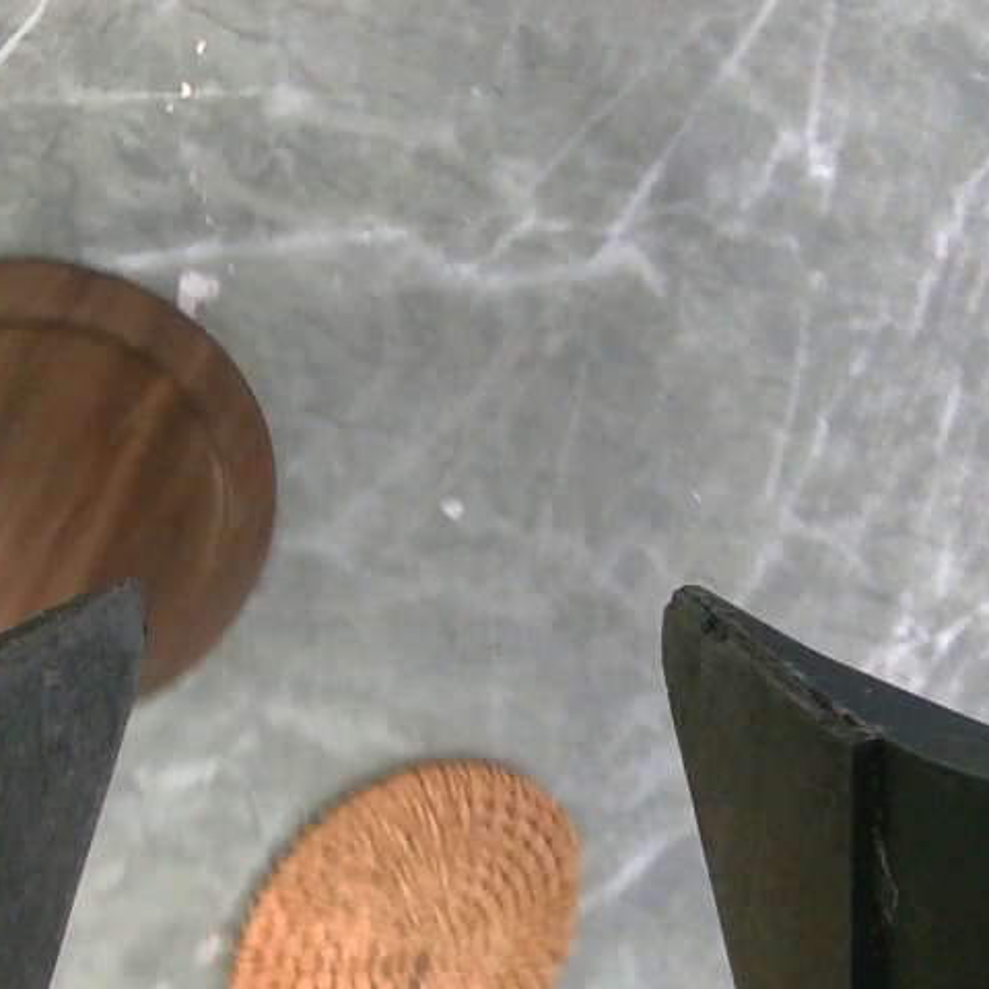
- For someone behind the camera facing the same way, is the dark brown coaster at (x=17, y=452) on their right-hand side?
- no
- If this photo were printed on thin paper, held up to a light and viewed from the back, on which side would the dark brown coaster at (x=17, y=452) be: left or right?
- right
